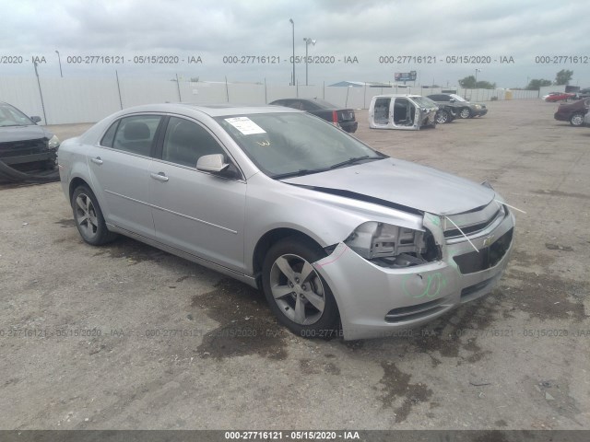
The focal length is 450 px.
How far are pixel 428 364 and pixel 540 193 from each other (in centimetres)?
564

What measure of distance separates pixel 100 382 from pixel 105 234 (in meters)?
2.47

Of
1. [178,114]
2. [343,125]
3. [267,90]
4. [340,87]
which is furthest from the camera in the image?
[340,87]

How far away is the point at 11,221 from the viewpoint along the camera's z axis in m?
6.07

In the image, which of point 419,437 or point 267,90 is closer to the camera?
point 419,437

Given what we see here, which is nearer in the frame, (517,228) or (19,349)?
(19,349)

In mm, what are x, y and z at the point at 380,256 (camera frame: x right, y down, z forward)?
(525, 219, 2760)

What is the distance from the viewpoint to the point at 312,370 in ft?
9.25

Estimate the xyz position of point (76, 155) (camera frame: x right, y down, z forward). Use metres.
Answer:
(-2.43, -0.73, 4.97)

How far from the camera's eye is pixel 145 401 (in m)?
2.54

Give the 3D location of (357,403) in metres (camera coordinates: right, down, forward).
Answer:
(0.35, 1.03, 2.52)

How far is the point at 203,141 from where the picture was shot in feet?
12.2

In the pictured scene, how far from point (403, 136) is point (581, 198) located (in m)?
10.4

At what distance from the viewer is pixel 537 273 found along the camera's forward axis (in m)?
4.23

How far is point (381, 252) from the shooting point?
2.77 metres

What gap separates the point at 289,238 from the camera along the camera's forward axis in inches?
121

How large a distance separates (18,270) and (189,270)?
169 centimetres

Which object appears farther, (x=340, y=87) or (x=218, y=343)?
(x=340, y=87)

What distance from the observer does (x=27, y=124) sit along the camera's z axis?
8781mm

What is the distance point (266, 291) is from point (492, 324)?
1702mm

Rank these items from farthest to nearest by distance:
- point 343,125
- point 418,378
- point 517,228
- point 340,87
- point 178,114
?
point 340,87 > point 343,125 > point 517,228 > point 178,114 > point 418,378

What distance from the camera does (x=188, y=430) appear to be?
232cm

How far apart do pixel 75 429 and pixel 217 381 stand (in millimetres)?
780
